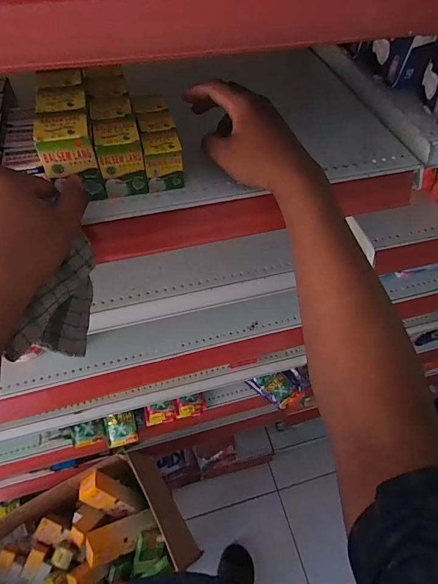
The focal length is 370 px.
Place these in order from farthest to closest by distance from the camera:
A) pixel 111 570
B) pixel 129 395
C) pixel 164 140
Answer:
pixel 111 570 → pixel 129 395 → pixel 164 140

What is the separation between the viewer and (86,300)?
0.36 m

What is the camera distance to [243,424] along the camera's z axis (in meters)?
1.39

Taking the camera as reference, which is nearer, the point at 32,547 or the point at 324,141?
the point at 324,141

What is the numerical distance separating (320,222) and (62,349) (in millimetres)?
268

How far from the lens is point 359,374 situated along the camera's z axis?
306mm

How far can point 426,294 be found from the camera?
2.340 feet

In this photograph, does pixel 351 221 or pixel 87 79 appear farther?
pixel 351 221

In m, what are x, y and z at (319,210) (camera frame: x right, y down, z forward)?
(0.091, -0.074, 0.334)

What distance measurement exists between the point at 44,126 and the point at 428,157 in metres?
0.40

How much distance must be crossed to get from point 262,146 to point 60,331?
0.848ft

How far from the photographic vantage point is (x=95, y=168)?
0.34 m

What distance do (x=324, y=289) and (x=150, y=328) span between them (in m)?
0.38

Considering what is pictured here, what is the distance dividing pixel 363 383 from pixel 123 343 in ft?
1.41

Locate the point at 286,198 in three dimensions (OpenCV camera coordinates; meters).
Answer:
(0.064, -0.089, 0.348)

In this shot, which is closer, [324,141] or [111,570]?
[324,141]

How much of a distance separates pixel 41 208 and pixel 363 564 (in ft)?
1.14

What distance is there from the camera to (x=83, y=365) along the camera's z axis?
0.61m

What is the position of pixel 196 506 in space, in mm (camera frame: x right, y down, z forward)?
(-78, 755, 1297)

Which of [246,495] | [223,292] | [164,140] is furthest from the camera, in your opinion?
[246,495]

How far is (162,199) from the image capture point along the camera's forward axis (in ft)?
1.27

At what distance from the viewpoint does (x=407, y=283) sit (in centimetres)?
72.9

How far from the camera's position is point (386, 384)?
11.60 inches
